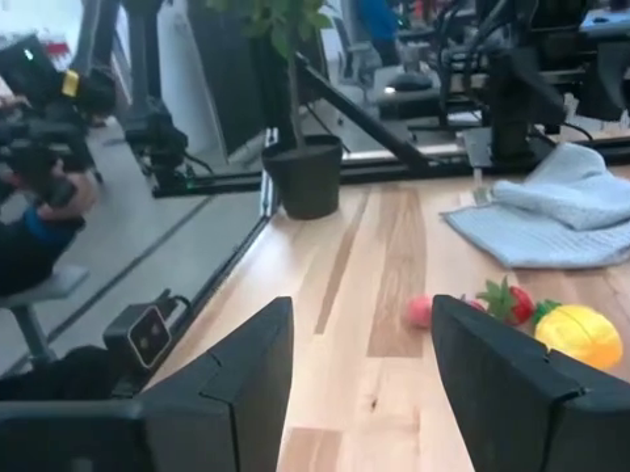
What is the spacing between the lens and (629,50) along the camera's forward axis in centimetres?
33.6

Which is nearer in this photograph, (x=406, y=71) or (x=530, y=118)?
(x=530, y=118)

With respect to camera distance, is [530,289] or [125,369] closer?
[125,369]

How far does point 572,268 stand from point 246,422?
1.425 feet

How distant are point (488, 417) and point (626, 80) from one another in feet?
1.36

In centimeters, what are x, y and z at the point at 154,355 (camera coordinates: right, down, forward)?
(-14.2, 10.6, 37.8)

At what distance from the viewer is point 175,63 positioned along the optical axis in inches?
144.54

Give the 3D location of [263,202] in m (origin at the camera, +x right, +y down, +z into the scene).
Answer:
(-0.080, -0.052, 0.667)

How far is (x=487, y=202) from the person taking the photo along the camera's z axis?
55.9cm

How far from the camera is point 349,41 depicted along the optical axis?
175.77 inches

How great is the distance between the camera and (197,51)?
336.9cm

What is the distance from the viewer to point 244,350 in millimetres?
75

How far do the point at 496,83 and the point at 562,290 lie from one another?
0.20 m

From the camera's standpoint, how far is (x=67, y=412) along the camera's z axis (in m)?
0.04

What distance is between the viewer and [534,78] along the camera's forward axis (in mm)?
338

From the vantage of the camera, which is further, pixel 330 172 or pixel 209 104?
pixel 209 104

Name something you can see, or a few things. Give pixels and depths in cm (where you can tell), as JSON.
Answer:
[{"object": "lemon", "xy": [578, 333], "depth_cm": 28.1}, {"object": "pink berry", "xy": [423, 311]}]

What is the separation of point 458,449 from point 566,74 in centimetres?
32.1
